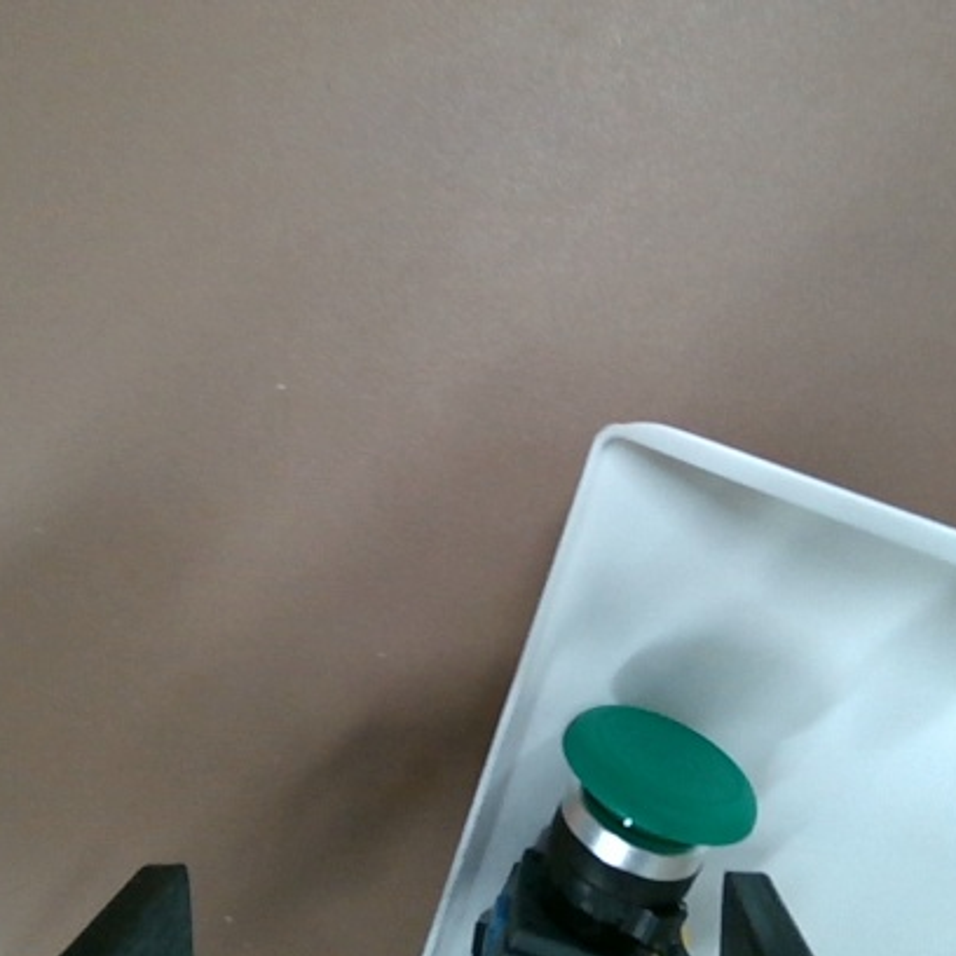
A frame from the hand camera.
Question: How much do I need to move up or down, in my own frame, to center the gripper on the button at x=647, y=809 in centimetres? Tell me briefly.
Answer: 1.7 cm up relative to the gripper axis.

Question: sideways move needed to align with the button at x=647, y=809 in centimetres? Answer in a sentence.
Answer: It's 3.3 cm right.

